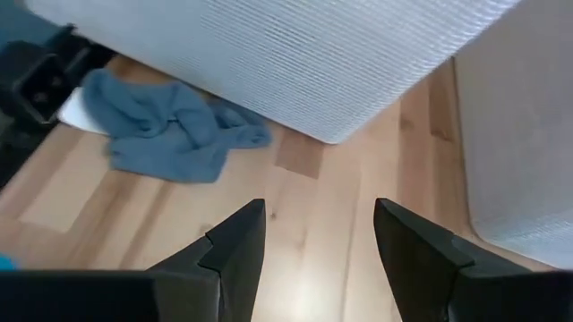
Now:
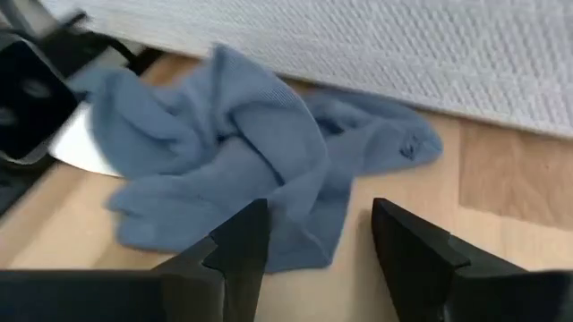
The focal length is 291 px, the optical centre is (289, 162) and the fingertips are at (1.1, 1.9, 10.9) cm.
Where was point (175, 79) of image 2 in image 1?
[130, 74]
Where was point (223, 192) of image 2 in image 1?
[169, 149]
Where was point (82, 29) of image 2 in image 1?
[71, 34]
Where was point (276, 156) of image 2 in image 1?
[195, 135]
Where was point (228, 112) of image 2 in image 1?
[175, 111]
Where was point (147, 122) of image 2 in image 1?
[127, 108]
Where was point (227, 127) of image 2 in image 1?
[172, 117]
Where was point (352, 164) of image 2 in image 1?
[229, 143]
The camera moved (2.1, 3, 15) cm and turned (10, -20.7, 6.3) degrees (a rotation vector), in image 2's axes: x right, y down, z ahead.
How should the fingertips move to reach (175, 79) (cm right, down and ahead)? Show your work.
Same point in image 1: (130, 74)
Lens distortion: small
Corrected for the turn = (130, 74) rotated by (-10, 20.7, -6.3) degrees = (246, 144)
Shift in x = 246 - 175 = 71 px
Pixels from centre = 246 - 289 = -43 px
Depth = (focal length * move right - pixels from centre * move ahead) / shift = (291 * 2.1 - (-43) * 15) / 71 = (611.1 - (-645)) / 71 = 1256.1 / 71 = 17.7 cm
Right of the camera = (x - centre x) * depth / focal length = (175 - 289) * 17.7 / 291 = -6.9 cm
Down from the camera = (y - centre y) * depth / focal length = (79 - 162) * 17.7 / 291 = -5.0 cm
Offset = (right, down, depth) - fingertips = (-6.9, -5.0, 17.7) - (1.1, 1.9, 10.9) = (-8.0, -6.9, 6.8) cm
Between the fingers? no
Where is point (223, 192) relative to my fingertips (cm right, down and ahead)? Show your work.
Same point in image 1: (169, 149)
Lens distortion: small
Corrected for the turn = (169, 149) rotated by (-10, 20.7, -6.3) degrees = (282, 206)
Shift in x = 282 - 223 = 59 px
Pixels from centre = 282 - 289 = -7 px
Depth = (focal length * move right - pixels from centre * move ahead) / shift = (291 * 2.1 - (-7) * 15) / 59 = (611.1 - (-105)) / 59 = 716.1 / 59 = 12.1 cm
Right of the camera = (x - centre x) * depth / focal length = (223 - 289) * 12.1 / 291 = -2.7 cm
Down from the camera = (y - centre y) * depth / focal length = (192 - 162) * 12.1 / 291 = 1.2 cm
Offset = (right, down, depth) - fingertips = (-2.7, 1.2, 12.1) - (1.1, 1.9, 10.9) = (-3.8, -0.7, 1.2) cm
Between the fingers? maybe
